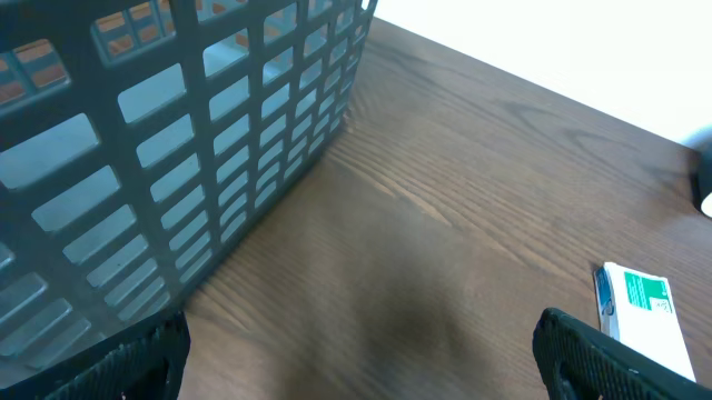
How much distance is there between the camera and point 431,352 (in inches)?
10.75

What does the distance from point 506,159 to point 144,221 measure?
38.8 cm

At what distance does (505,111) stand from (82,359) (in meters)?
0.518

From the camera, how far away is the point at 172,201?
0.169m

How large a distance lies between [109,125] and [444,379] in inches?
10.12

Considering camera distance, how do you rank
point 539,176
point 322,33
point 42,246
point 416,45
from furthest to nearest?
point 416,45
point 539,176
point 322,33
point 42,246

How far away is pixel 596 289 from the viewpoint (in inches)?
13.08

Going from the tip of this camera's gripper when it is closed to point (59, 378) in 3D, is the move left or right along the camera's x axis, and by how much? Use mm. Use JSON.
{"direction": "left", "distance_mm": 50}

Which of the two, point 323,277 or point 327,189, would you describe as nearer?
point 323,277

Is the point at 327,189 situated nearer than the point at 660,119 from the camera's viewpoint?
Yes

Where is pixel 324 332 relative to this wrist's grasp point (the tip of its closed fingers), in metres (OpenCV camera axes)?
(-0.025, 0.065, 0.175)

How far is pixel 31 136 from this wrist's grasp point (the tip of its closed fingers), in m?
0.101

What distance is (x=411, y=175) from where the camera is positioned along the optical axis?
1.270 feet

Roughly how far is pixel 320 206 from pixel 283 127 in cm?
9.8

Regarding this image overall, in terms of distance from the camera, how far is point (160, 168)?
0.148 m

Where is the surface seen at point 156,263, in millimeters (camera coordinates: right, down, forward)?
(-108, 34, 191)

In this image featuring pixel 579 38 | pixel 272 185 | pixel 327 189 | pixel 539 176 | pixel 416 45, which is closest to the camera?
pixel 272 185

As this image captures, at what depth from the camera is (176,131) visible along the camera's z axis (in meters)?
0.188

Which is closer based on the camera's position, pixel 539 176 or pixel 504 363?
pixel 504 363

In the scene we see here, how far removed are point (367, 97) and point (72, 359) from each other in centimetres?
43.3

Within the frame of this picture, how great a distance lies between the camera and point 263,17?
15.7 cm

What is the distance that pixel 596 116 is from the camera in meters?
0.525

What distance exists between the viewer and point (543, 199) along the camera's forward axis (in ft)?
1.300

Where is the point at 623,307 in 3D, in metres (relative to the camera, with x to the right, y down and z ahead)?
(0.219, 0.088, 0.296)

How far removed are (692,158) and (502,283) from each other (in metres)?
0.400

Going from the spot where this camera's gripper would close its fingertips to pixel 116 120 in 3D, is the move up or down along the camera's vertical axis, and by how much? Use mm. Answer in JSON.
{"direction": "up", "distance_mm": 60}

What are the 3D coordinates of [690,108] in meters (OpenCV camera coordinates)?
(0.450, -0.126, 0.486)
